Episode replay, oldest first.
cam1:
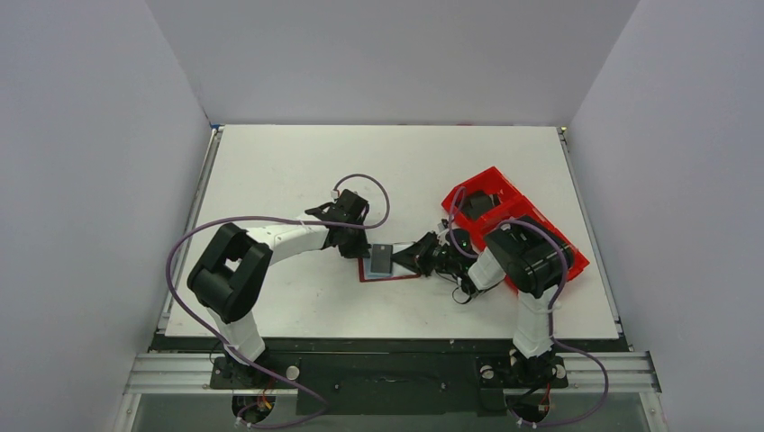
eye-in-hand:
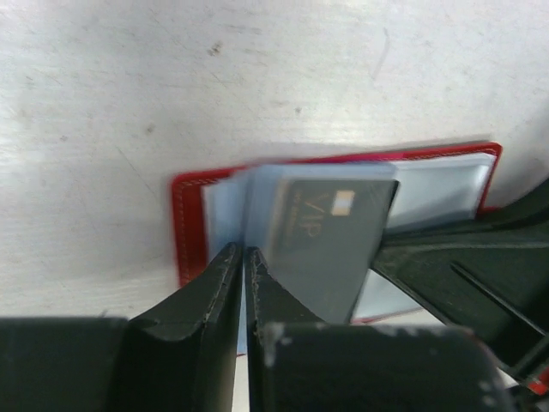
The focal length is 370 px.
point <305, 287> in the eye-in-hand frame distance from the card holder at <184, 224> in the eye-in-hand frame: 6.2 centimeters.
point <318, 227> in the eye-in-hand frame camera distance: 15.7 centimeters.
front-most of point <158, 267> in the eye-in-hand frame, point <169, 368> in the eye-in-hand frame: Point <169, 368> in the eye-in-hand frame.
